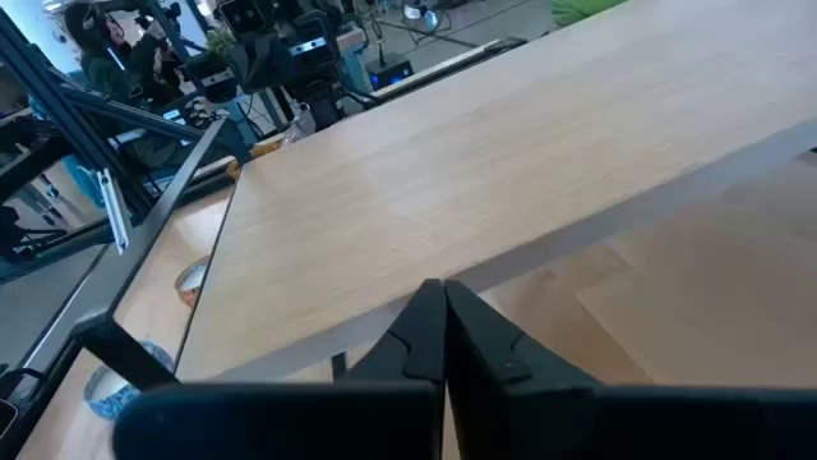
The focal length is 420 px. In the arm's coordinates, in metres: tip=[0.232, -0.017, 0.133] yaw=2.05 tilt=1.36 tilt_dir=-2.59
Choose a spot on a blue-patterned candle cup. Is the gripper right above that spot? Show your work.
Blue-patterned candle cup: pixel (109, 394)
Where the gripper would land: (454, 317)
Error right in the picture: about -0.301 m
Error up in the picture: about 0.118 m, after correcting for the viewing angle (in raw pixels, the point is below the landing spot)
Picture right, in the arm's axes = (cos(yaw), sin(yaw)) = (cos(2.05), sin(2.05)) = (-0.461, 0.887)
Picture up, in the arm's axes = (-sin(yaw), cos(yaw)) = (-0.887, -0.461)
Move = error right * picture right + error up * picture up = -0.301 * (-0.461, 0.887) + 0.118 * (-0.887, -0.461) = (0.034, -0.321) m
Target = tip + move = (0.232, -0.017) + (0.034, -0.321) = (0.266, -0.338) m
Distance to move = sqrt(0.034^2 + (-0.321)^2) = 0.323 m
Lined up (within 0.02 m)? 0.323 >= 0.02, so no
